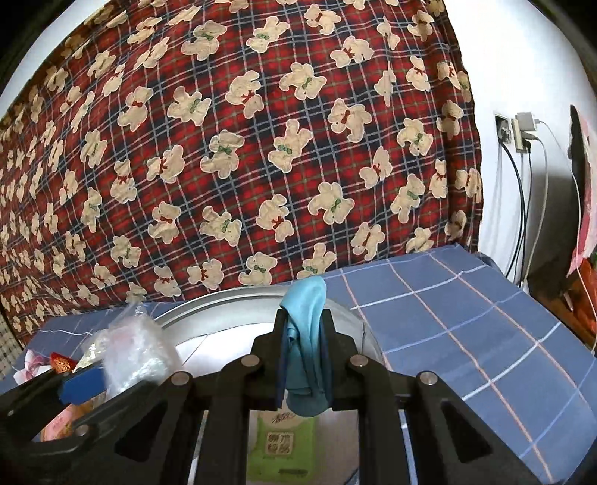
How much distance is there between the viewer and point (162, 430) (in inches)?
1.59

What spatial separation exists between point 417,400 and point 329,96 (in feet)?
1.251

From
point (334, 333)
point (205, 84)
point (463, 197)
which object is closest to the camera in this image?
point (334, 333)

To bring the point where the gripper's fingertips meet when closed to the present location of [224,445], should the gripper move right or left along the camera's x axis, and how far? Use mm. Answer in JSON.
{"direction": "left", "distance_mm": 21}

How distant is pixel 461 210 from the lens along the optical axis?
0.370m

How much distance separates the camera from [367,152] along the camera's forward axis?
333 mm

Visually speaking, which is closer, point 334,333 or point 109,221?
point 334,333

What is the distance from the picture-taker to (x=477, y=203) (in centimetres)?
35.7

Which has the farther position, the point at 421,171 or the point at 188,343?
the point at 421,171

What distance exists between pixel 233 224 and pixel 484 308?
1.324ft

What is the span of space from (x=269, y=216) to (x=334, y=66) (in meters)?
0.280

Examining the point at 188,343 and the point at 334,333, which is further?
the point at 188,343

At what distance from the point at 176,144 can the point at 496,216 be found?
70.3cm

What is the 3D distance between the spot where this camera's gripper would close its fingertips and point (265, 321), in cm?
17.8

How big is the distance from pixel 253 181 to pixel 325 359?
31.4 cm

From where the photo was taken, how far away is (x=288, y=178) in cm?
34.6

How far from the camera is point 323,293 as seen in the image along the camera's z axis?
0.389 ft

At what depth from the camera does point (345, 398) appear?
0.063 m

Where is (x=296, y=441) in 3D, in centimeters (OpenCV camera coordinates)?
(-0.3, 12.9, 12.2)

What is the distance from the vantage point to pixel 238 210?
1.169ft

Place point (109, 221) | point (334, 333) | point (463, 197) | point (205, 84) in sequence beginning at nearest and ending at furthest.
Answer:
point (334, 333) < point (205, 84) < point (109, 221) < point (463, 197)

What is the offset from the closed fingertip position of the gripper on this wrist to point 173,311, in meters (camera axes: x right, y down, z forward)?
(-0.159, 0.031, 0.117)

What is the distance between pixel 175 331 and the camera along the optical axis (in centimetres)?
25.2

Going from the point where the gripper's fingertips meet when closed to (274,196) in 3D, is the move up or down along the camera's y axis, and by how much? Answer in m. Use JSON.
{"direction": "up", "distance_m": 0.134}

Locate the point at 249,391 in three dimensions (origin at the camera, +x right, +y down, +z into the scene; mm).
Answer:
(-17, 45, 66)

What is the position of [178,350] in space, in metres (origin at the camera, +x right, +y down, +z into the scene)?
(-0.162, 0.123, 0.253)

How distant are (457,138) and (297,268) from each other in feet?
1.296
